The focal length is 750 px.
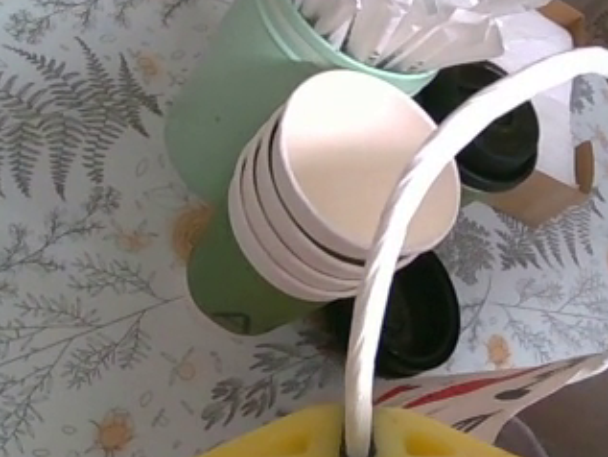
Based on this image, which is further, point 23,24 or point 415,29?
point 23,24

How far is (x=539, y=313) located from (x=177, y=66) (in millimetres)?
311

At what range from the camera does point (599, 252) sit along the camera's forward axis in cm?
60.5

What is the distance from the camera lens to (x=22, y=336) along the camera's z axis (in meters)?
0.375

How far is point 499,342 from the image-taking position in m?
0.515

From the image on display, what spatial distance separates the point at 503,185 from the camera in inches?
16.45

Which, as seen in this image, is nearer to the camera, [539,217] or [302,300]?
[302,300]

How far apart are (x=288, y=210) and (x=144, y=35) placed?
240mm

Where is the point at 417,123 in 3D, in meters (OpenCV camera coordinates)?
(0.052, -0.048, 0.337)

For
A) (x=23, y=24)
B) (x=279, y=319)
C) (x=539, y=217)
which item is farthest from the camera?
(x=539, y=217)

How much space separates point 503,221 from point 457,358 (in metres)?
0.128

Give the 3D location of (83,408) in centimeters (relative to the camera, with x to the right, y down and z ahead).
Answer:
(-10.7, 8.6, 37.5)

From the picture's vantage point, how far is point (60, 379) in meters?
0.375

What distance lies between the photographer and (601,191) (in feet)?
2.105

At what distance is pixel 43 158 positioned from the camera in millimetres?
418

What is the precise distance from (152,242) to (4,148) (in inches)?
3.70

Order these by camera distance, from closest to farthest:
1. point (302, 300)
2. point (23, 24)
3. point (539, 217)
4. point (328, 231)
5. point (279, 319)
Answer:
point (328, 231) → point (302, 300) → point (279, 319) → point (23, 24) → point (539, 217)

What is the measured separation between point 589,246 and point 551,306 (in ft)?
0.267

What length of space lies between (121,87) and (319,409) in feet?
1.316

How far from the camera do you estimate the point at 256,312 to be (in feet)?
1.229

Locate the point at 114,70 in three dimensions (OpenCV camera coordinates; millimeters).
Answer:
(-117, -98, 463)

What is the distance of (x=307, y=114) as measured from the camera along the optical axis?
31.1 centimetres

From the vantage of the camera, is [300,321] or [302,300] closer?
[302,300]
